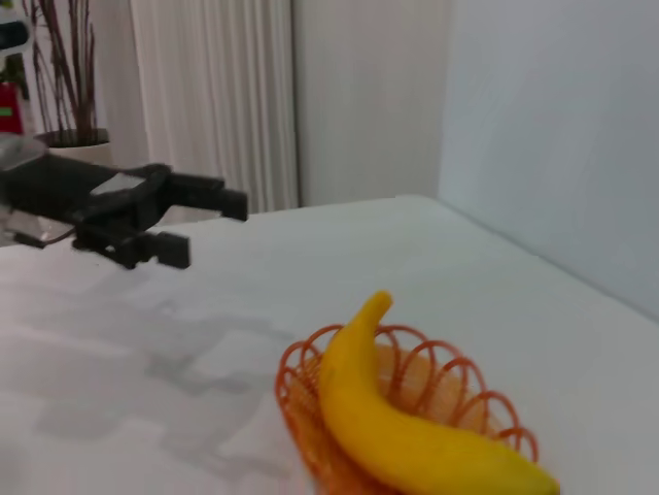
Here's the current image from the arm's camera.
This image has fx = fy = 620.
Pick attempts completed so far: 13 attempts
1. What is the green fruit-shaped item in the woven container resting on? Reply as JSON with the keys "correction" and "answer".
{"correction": "The fruit-shaped item is yellow, not green.", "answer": "It rests in the woven container, which is on a white surface."}
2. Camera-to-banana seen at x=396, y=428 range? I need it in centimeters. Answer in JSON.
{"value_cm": 31.8}
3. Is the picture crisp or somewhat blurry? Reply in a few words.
Somewhat blurry
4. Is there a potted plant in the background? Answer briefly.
Yes, there is.
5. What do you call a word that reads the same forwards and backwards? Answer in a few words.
A palindrome
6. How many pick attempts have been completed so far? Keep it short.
13 attempts
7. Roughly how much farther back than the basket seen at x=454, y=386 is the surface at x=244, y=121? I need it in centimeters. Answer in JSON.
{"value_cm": 143.0}
